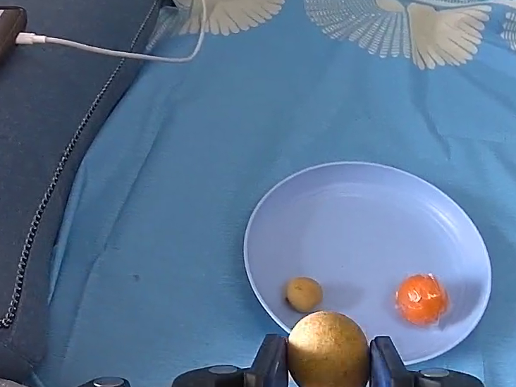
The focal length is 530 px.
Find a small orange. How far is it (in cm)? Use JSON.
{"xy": [421, 299], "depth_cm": 36.6}
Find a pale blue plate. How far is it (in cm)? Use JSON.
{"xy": [345, 201], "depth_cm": 45.2}
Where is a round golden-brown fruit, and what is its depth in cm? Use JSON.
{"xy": [327, 366], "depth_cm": 13.1}
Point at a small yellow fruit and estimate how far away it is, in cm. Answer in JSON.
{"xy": [303, 292], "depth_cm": 37.1}
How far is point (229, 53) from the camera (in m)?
0.584
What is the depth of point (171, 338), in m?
0.355
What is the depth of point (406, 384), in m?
0.106
